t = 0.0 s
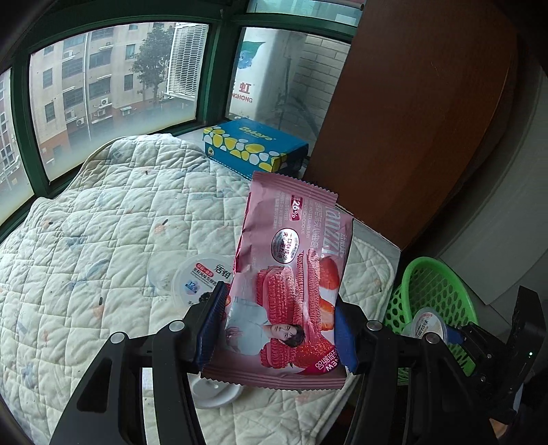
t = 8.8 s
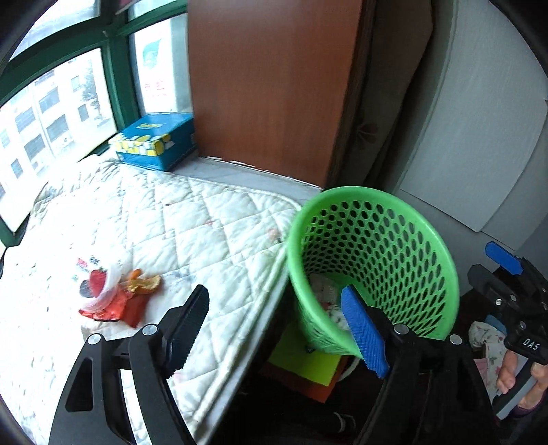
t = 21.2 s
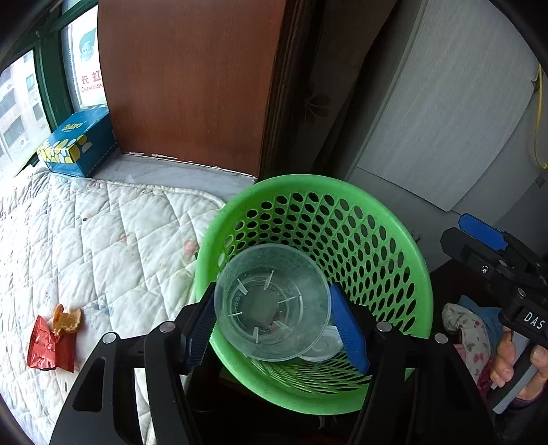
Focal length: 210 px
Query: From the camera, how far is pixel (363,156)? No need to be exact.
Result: 48 cm
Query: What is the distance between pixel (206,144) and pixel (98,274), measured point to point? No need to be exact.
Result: 25 cm
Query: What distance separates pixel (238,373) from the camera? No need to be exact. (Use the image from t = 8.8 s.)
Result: 20 cm
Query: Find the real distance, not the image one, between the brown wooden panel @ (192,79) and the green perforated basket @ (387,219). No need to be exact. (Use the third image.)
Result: 32 cm
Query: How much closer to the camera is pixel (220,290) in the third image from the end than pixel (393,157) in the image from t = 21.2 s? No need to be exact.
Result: 35 cm
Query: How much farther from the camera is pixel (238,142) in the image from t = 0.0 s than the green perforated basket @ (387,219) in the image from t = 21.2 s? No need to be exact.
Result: 17 cm
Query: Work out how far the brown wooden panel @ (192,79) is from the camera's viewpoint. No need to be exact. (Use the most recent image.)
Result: 20 cm
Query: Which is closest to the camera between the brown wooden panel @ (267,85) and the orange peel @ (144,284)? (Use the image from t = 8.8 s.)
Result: the orange peel
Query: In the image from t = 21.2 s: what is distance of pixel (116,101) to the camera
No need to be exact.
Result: 23 cm
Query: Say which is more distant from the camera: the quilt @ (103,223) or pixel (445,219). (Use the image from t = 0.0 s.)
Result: pixel (445,219)
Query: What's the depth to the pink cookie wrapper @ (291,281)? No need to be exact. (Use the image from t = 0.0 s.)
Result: 10 cm
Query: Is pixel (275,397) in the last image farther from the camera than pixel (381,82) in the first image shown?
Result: no
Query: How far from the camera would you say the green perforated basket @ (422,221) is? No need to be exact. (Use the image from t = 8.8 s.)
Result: 30 cm
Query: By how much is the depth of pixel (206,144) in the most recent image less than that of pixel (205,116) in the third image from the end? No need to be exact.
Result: 36 cm
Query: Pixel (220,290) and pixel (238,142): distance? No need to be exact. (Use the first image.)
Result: 41 cm
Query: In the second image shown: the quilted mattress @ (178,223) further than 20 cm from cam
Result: yes
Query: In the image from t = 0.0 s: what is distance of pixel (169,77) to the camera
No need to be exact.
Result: 46 cm
